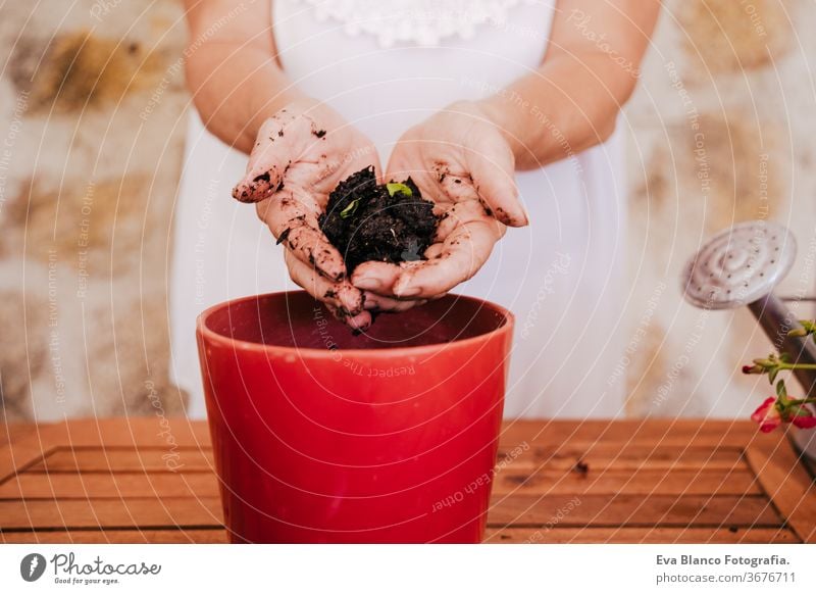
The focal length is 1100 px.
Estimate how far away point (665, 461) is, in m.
0.851
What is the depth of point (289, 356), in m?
0.631
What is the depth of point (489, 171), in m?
0.775
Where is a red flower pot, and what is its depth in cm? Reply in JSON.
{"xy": [353, 417], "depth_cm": 64.2}
